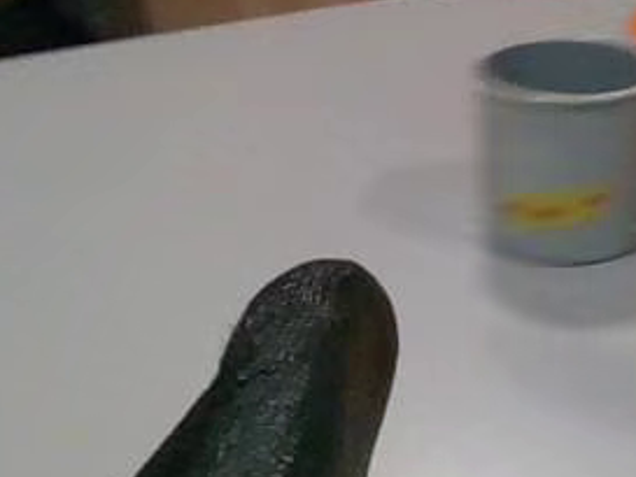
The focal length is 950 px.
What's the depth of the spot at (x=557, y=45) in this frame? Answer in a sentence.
That's 40.8 centimeters.
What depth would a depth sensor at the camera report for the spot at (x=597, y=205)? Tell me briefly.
About 37.1 centimeters from the camera.
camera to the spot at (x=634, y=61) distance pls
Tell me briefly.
Looks like 38.8 centimeters.
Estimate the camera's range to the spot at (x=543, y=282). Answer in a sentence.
It's roughly 38.0 centimeters from the lens.
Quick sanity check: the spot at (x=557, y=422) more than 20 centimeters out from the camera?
yes
